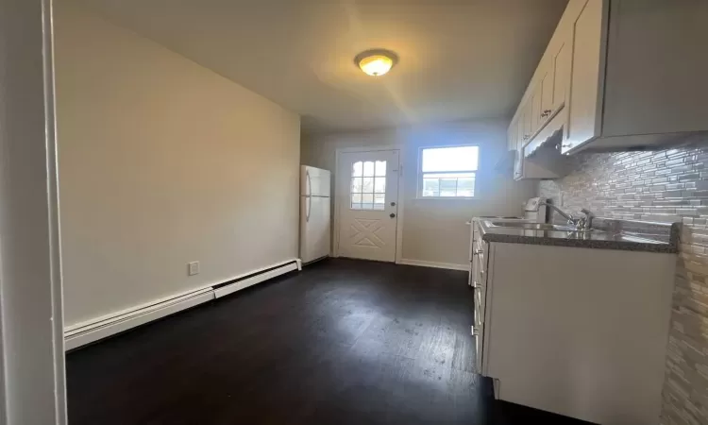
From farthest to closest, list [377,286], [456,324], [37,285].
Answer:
1. [377,286]
2. [456,324]
3. [37,285]

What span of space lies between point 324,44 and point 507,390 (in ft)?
8.60

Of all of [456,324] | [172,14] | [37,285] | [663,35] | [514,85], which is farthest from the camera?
[514,85]

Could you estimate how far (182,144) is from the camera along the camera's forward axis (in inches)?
106

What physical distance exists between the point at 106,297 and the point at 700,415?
10.8 ft

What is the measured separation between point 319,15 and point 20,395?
2.30 metres

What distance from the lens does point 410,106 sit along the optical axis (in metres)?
3.81

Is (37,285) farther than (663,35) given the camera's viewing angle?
No

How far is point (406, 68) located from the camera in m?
2.76

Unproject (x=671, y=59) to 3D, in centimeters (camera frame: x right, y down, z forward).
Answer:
(116, -56, 109)

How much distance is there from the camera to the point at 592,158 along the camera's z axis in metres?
2.07

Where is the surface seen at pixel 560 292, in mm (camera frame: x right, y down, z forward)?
(996, 385, 1450)

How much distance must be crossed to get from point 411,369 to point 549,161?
216cm

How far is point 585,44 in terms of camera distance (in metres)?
1.32

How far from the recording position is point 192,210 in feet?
9.21

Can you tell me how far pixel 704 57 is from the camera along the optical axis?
1.06m

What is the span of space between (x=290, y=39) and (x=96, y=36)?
131cm

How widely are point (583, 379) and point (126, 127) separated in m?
3.27

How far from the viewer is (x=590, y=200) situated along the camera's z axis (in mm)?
2098

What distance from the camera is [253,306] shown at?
9.52 ft

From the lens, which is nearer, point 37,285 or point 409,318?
point 37,285

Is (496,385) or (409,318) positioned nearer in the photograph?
(496,385)

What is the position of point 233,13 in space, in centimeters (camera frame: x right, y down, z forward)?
(-81, -134, 203)
